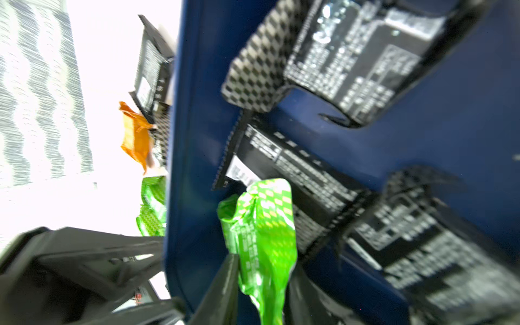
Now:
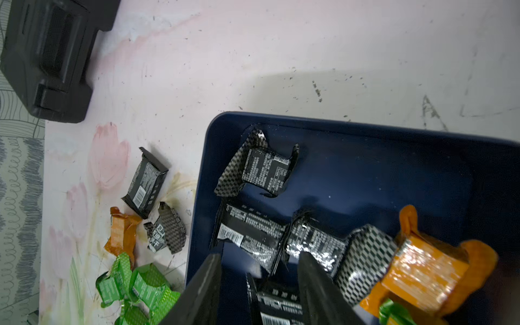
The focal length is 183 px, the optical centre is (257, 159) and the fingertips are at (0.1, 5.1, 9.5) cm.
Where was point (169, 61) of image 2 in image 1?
out of view
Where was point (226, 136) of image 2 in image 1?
out of view
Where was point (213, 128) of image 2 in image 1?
out of view
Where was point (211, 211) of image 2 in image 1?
[220, 131]
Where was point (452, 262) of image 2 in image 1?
out of view
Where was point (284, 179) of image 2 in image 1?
[400, 84]
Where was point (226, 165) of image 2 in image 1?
[252, 30]
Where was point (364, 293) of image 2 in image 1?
out of view
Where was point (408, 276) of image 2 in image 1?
out of view
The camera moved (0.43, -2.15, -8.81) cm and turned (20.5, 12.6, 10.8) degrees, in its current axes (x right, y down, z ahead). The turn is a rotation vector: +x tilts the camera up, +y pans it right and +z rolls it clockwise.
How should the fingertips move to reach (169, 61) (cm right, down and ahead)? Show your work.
In image 1: out of view, so can't triangulate
Depth by eye: about 24.7 cm
Right of the camera: about -11.9 cm
Down from the camera: about -12.5 cm
From the fingertips = (right, down, depth) - fingertips = (-11.9, -12.5, 24.7) - (0.1, 5.1, 9.5) = (-12.0, -17.6, 15.2) cm
Would the fingertips close on that exact spot? no
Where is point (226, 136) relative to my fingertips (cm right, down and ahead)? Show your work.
In image 1: out of view, so can't triangulate
Depth by eye: about 16.7 cm
Right of the camera = (x - centre x) * depth / focal length = (226 - 257) * 16.7 / 183 = -2.8 cm
Down from the camera = (y - centre y) * depth / focal length = (136 - 159) * 16.7 / 183 = -2.1 cm
From the fingertips = (right, down, depth) - fingertips = (-2.8, -2.1, 16.7) - (0.1, 5.1, 9.5) = (-2.9, -7.2, 7.2) cm
Would the fingertips close on that exact spot? no
